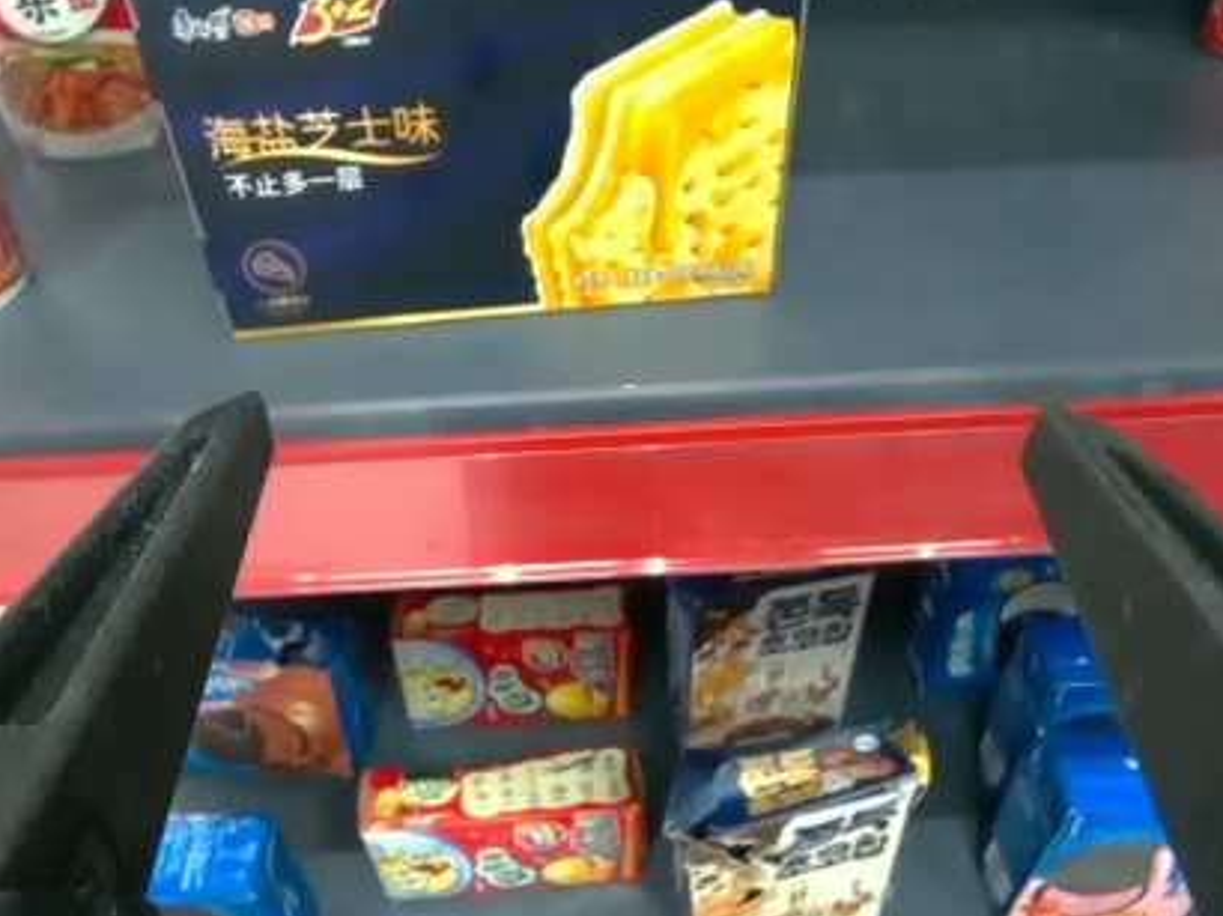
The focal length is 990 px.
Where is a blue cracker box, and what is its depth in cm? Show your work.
Location: (481, 114)
Opposite edges: (171, 135), (786, 135)
Size in pixels = 786 − 171 = 615 px
True size ≈ 14.8 cm
Depth = focal length × true size / size in pixels = 990 × 14.8 / 615 = 23.8 cm
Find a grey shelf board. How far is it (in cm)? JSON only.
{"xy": [1111, 216], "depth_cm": 31.2}
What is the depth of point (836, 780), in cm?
42.4
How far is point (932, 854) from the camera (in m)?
0.541
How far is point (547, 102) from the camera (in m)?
0.234
